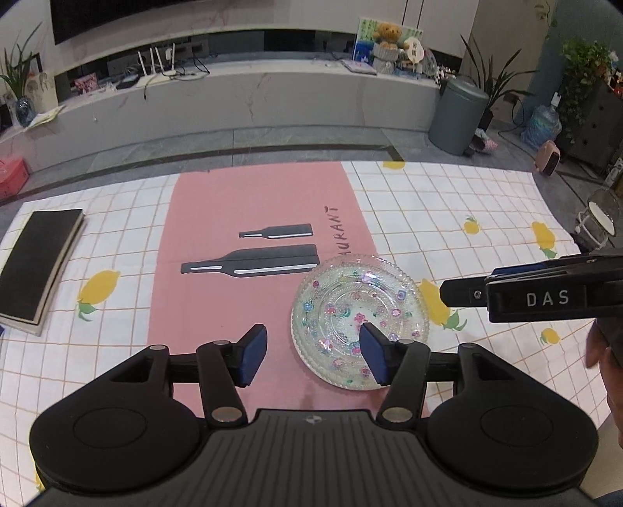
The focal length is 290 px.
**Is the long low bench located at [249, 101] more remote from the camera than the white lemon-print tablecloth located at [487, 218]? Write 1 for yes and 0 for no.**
1

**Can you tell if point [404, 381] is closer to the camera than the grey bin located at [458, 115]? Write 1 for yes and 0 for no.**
1

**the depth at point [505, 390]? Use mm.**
59

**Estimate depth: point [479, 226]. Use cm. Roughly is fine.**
46

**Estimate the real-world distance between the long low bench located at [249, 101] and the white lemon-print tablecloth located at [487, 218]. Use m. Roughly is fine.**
1.23

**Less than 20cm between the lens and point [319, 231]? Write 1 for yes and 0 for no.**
0

